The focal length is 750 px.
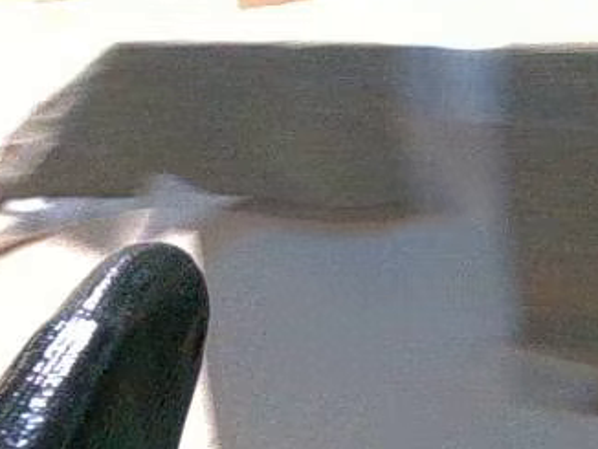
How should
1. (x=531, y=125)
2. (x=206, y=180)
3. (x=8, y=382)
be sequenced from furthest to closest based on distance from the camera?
1. (x=206, y=180)
2. (x=531, y=125)
3. (x=8, y=382)

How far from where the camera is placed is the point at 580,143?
31.7cm

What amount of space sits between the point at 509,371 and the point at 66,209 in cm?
27.5

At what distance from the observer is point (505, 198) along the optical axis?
1.144ft

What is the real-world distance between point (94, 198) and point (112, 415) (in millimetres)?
404

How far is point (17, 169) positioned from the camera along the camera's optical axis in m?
0.471

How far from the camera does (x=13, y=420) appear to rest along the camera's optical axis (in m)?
0.066

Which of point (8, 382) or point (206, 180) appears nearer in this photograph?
point (8, 382)

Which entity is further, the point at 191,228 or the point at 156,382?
the point at 191,228

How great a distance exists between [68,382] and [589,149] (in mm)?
290

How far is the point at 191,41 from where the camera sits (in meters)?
0.404

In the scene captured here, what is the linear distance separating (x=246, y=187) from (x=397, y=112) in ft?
0.335

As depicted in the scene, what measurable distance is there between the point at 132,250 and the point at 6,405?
32 millimetres

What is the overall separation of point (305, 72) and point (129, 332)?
31.0cm

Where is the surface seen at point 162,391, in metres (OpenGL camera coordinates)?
(-0.015, -0.019, -0.085)

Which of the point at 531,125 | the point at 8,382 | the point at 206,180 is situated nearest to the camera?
the point at 8,382

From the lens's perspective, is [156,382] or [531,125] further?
[531,125]

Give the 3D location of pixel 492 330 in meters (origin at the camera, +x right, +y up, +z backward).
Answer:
(0.102, -0.056, -0.387)

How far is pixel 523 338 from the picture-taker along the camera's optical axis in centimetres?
37.8

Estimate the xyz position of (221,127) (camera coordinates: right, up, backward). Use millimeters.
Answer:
(-41, 52, -410)

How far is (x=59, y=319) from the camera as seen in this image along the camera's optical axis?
0.259 feet

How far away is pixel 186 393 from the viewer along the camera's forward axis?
3.71 inches

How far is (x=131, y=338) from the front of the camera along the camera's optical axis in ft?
0.256
